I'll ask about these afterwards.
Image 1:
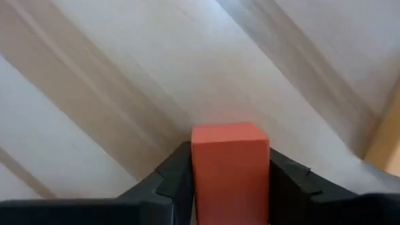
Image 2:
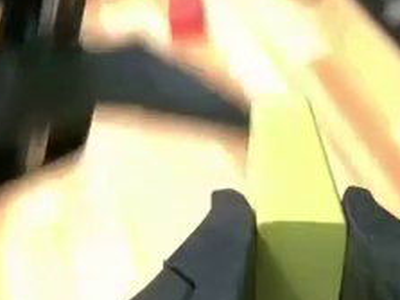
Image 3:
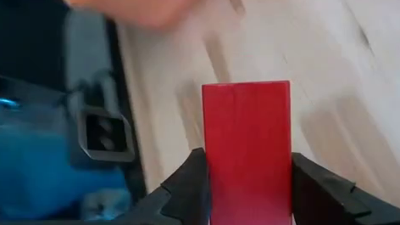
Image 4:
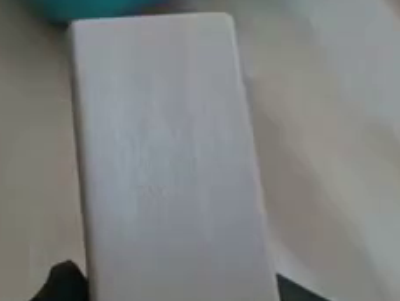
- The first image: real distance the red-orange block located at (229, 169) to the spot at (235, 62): 4.8cm.
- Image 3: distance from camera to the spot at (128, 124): 25.3cm.
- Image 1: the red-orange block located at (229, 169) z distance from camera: 8.0cm.
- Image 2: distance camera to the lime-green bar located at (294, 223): 9.1cm.
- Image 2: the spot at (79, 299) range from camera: 40.6cm.
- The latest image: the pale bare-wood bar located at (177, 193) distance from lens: 8.7cm.
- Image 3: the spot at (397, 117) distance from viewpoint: 13.0cm.
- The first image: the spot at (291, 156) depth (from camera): 10.6cm.
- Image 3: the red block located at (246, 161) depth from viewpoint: 9.1cm.
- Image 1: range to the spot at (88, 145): 11.1cm.
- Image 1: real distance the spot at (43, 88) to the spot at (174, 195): 8.9cm.
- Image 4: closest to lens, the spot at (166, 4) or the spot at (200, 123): The spot at (200, 123).
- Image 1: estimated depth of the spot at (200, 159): 7.9cm.
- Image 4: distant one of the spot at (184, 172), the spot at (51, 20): The spot at (51, 20).
